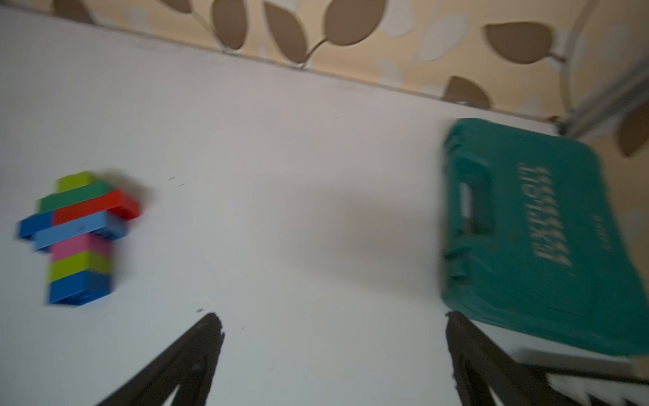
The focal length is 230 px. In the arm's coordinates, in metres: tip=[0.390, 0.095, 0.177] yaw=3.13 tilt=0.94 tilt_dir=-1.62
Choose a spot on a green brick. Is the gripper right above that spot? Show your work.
Green brick: pixel (79, 179)
Where the gripper would land: (319, 328)
Gap right in the image ≈ -0.288 m
Gap up in the image ≈ 0.142 m
Image right, in the arm's axes = (cos(yaw), sin(yaw)) = (cos(3.13), sin(3.13)) = (-1.000, 0.012)
Image up, in the arm's axes = (-sin(yaw), cos(yaw)) = (-0.012, -1.000)
Move = gap right × image right + gap up × image up = -0.288 × (-1.000, 0.012) + 0.142 × (-0.012, -1.000) = (0.286, -0.145) m
Target = tip + move = (0.390, 0.095) + (0.286, -0.145) = (0.676, -0.050) m
Length of the move = √(0.286² + (-0.145)²) = 0.321 m
Lined up (within 0.02 m)? 0.321 ≥ 0.02, so no
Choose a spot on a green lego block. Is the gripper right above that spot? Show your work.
Green lego block: pixel (57, 200)
Where the gripper would land: (319, 328)
Gap right in the image ≈ -0.297 m
Gap up in the image ≈ 0.115 m
Image right, in the arm's axes = (cos(yaw), sin(yaw)) = (cos(3.13), sin(3.13)) = (-1.000, 0.012)
Image up, in the arm's axes = (-sin(yaw), cos(yaw)) = (-0.012, -1.000)
Move = gap right × image right + gap up × image up = -0.297 × (-1.000, 0.012) + 0.115 × (-0.012, -1.000) = (0.296, -0.119) m
Target = tip + move = (0.390, 0.095) + (0.296, -0.119) = (0.686, -0.024) m
Length of the move = √(0.296² + (-0.119)²) = 0.319 m
Lined up (within 0.02 m)? 0.319 ≥ 0.02, so no
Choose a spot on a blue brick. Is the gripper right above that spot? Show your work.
Blue brick: pixel (84, 286)
Where the gripper would land: (319, 328)
Gap right in the image ≈ -0.230 m
Gap up in the image ≈ 0.031 m
Image right, in the arm's axes = (cos(yaw), sin(yaw)) = (cos(3.13), sin(3.13)) = (-1.000, 0.012)
Image up, in the arm's axes = (-sin(yaw), cos(yaw)) = (-0.012, -1.000)
Move = gap right × image right + gap up × image up = -0.230 × (-1.000, 0.012) + 0.031 × (-0.012, -1.000) = (0.230, -0.034) m
Target = tip + move = (0.390, 0.095) + (0.230, -0.034) = (0.620, 0.061) m
Length of the move = √(0.230² + (-0.034)²) = 0.232 m
Lined up (within 0.02 m)? 0.232 ≥ 0.02, so no
